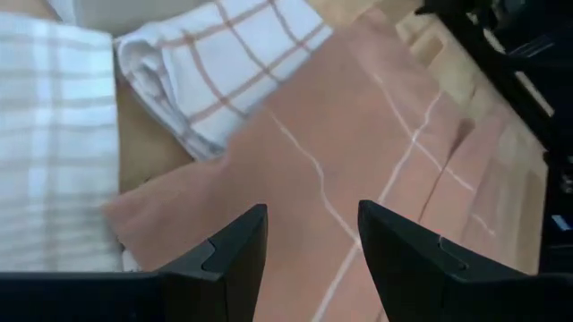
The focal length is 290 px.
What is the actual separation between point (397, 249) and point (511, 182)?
0.53 m

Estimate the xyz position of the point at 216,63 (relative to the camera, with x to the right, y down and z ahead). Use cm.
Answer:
(-6.4, -8.8, 25.4)

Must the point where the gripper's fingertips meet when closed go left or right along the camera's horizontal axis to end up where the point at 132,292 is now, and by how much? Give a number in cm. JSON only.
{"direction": "left", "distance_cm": 2.8}

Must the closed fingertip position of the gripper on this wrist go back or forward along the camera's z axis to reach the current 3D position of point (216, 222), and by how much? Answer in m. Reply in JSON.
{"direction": "forward", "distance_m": 0.090}

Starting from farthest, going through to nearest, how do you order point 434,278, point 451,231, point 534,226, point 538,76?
point 538,76, point 534,226, point 451,231, point 434,278

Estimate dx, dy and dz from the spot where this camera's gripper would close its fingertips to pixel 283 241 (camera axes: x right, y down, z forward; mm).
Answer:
(-14, 44, 124)

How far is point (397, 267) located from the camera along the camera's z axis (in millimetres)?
74

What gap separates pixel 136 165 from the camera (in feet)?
0.69

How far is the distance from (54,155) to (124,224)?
5.4 cm

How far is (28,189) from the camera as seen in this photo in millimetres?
148

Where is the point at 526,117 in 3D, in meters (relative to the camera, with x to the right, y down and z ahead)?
(0.495, -0.096, 0.596)

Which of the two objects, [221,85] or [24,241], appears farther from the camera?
[221,85]

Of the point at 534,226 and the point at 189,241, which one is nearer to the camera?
the point at 189,241

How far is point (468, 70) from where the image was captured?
555 millimetres

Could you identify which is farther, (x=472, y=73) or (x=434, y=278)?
(x=472, y=73)

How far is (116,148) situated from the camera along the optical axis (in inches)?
6.81

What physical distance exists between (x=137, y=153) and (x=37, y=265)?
0.314ft

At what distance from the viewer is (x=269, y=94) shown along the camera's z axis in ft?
0.88

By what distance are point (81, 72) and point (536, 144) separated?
75.6cm

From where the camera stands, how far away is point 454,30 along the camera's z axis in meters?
0.57

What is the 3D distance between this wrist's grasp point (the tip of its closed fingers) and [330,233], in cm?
16.0

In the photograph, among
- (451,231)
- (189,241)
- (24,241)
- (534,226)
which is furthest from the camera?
(534,226)

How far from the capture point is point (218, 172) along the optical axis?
215 mm

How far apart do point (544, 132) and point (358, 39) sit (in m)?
0.51

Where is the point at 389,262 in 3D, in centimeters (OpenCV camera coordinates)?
(2.8, 2.7, 7.9)

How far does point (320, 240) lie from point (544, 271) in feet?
1.34

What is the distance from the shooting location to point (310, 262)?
241 millimetres
